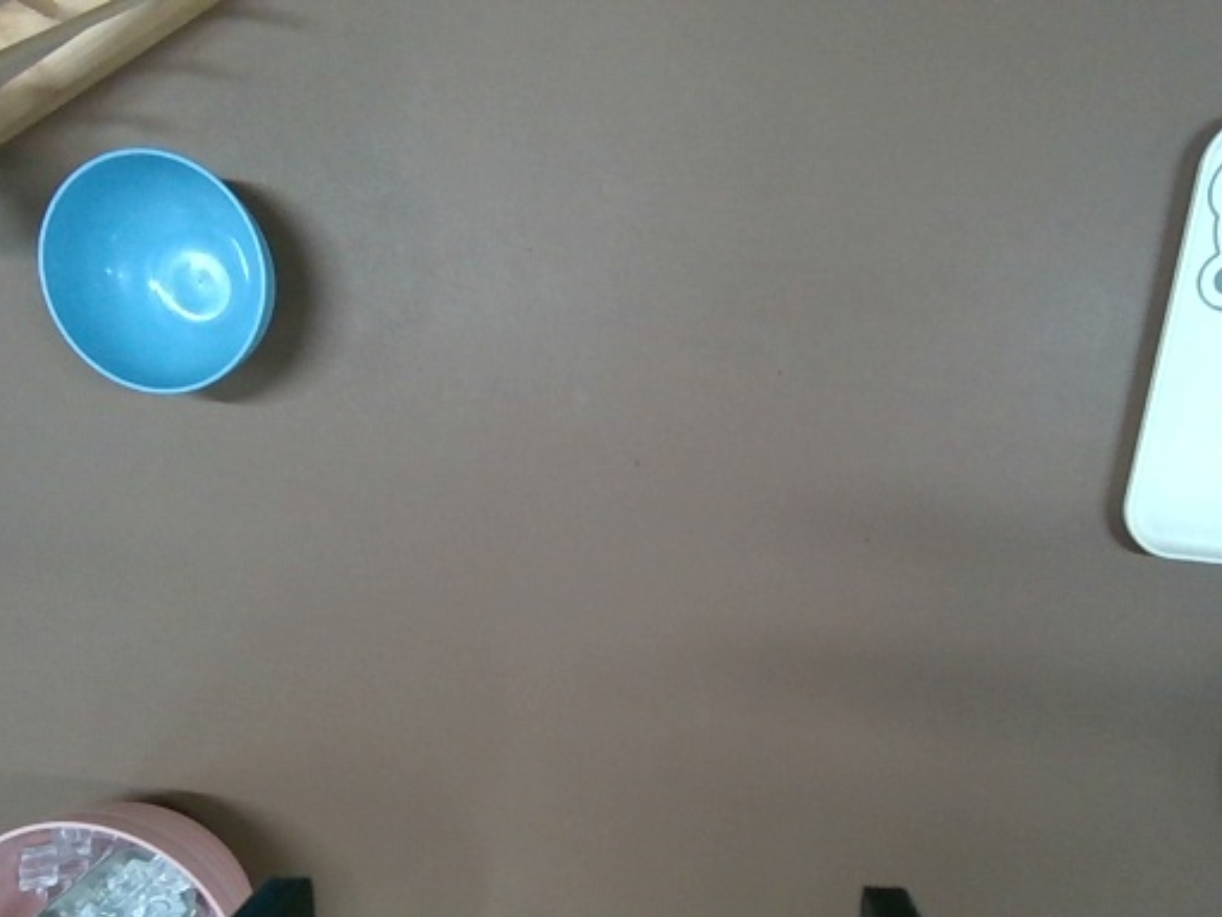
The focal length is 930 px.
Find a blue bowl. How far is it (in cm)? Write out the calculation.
Location: (153, 256)
Edges: (75, 350), (231, 195)
Size in pixels = sqrt((231 - 75)^2 + (350 - 195)^2) = 220 px
Real size: about 13.4 cm
Distance from the camera = focal length * real size / size in pixels = 930 * 13.4 / 220 = 56.6 cm
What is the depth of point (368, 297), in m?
0.581
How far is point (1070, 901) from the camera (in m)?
0.656
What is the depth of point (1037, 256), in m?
0.563
